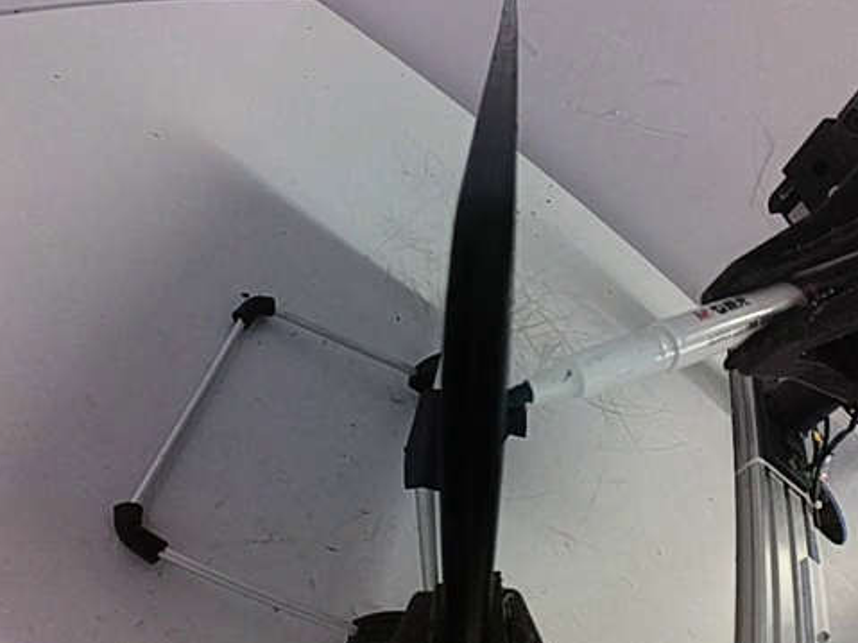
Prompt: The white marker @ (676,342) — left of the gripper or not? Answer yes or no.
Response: no

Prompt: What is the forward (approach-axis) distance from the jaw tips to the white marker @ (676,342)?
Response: 0.032 meters or so.

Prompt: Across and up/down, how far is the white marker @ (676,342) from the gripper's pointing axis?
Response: The gripper should go 0.037 meters to the right and 0.034 meters up.

